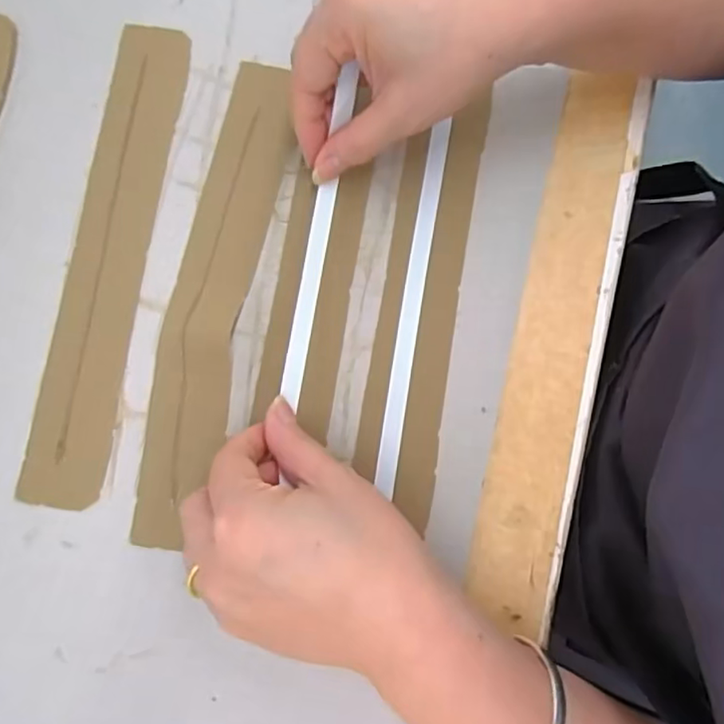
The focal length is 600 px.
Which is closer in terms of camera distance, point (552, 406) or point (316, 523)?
point (316, 523)

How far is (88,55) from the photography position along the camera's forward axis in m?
0.33

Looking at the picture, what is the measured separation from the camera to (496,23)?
0.25m

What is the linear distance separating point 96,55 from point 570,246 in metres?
0.28

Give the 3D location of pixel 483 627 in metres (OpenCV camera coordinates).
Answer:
(0.045, 0.097, 0.220)

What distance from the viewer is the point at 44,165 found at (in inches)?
12.49

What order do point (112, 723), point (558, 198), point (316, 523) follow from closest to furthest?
1. point (316, 523)
2. point (112, 723)
3. point (558, 198)

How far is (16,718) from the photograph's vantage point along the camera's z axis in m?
0.27

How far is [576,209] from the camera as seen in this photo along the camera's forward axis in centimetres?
31.5

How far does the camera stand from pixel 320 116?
29.4 centimetres

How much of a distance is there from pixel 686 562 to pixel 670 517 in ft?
0.05

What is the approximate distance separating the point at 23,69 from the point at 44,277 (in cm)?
12.0

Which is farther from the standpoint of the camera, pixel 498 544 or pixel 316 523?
pixel 498 544

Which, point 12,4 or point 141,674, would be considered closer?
point 141,674

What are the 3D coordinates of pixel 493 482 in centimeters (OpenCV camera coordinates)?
(6.4, 5.8, 29.1)

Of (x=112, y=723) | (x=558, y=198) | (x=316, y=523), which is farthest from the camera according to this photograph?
(x=558, y=198)

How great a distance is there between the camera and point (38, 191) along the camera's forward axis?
31.4cm

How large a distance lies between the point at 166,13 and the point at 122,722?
14.38 inches

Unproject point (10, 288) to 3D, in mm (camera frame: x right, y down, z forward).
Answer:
(-178, -37, 304)

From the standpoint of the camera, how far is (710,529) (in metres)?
0.21

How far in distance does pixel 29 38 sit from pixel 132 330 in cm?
17.8

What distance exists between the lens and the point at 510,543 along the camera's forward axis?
28.5 centimetres

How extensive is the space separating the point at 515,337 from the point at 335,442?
105mm
